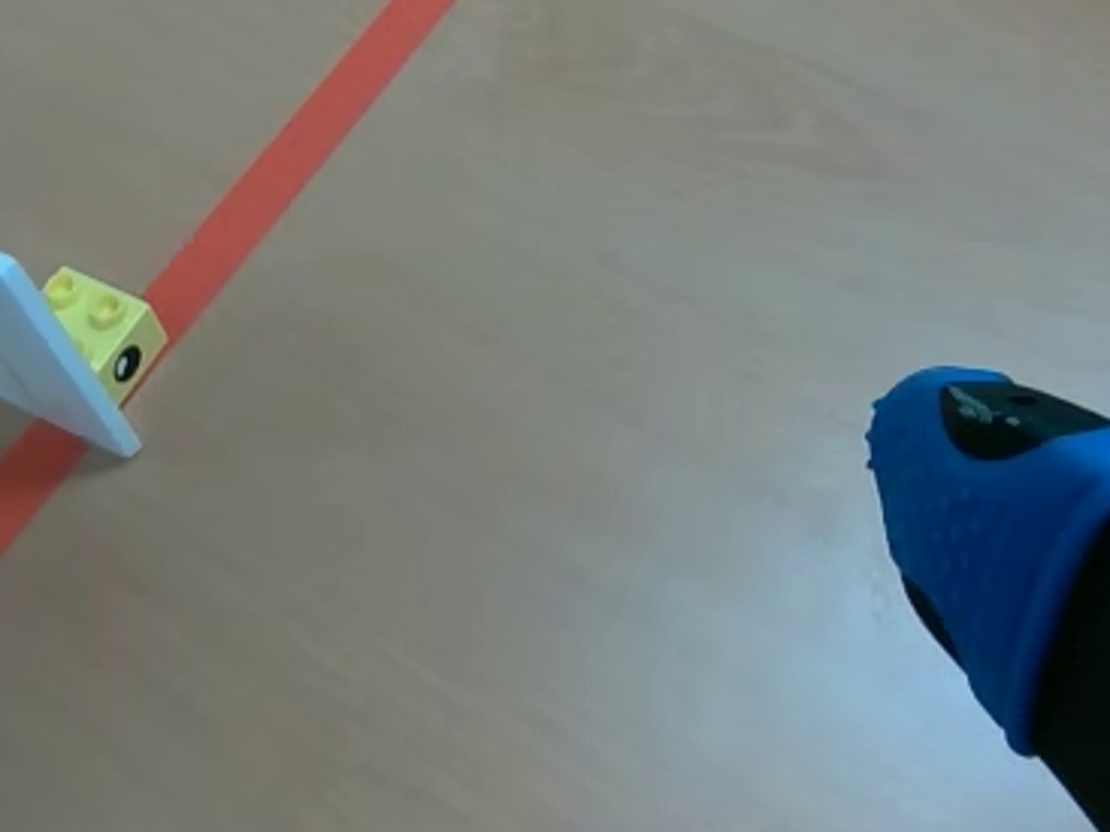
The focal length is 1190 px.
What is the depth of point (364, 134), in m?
0.385
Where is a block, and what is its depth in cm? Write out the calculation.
Location: (110, 325)
Edge pixels: (75, 270), (143, 374)
Size in pixels = sqrt((143 - 75)^2 + (374 - 270)^2) = 124 px
Real size: about 3.5 cm
Distance from the camera = focal length * real size / size in pixels = 1190 * 3.5 / 124 = 33.6 cm
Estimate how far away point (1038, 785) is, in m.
0.283
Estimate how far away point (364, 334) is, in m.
0.350
